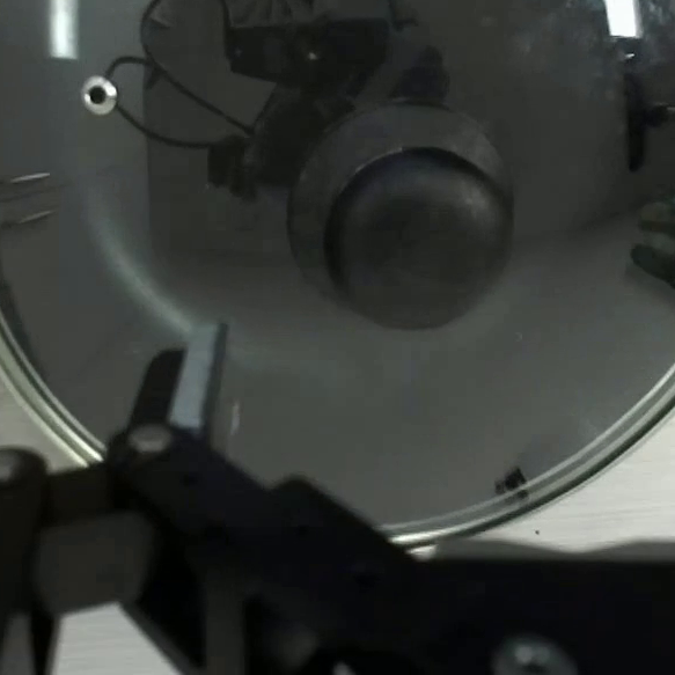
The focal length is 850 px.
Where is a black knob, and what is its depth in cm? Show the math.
Position in the image: (420, 210)
Opposite edges: (356, 309), (474, 168)
Apparent span = √((474 − 356)² + (309 − 168)²) = 184 px
Physical span ≈ 4.5 cm
Depth = focal length × physical span / apparent span = 850 × 4.5 / 184 = 20.8 cm
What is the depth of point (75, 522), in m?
0.108
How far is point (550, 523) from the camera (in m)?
0.432
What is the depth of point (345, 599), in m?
0.083
